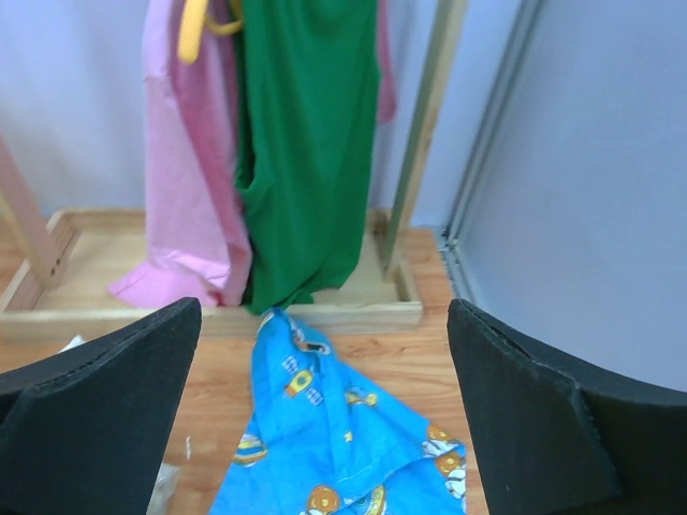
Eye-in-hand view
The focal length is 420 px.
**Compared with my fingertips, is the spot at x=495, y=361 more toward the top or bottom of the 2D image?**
Bottom.

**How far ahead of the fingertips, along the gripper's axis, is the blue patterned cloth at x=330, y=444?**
About 2.4 in.

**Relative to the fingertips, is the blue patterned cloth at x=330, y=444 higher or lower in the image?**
Lower.

